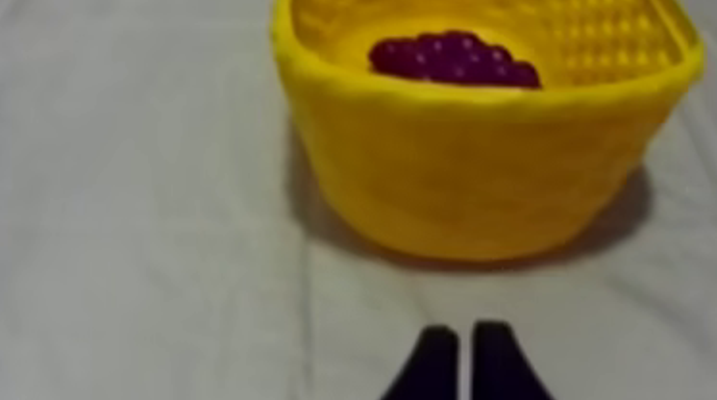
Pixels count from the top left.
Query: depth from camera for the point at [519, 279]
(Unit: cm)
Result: 33.6
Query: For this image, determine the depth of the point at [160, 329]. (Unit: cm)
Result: 31.6
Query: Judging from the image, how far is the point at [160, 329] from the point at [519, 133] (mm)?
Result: 174
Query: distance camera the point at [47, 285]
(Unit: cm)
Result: 33.1
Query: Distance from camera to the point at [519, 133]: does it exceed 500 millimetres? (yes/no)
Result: no
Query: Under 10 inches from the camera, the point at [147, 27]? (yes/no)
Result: no
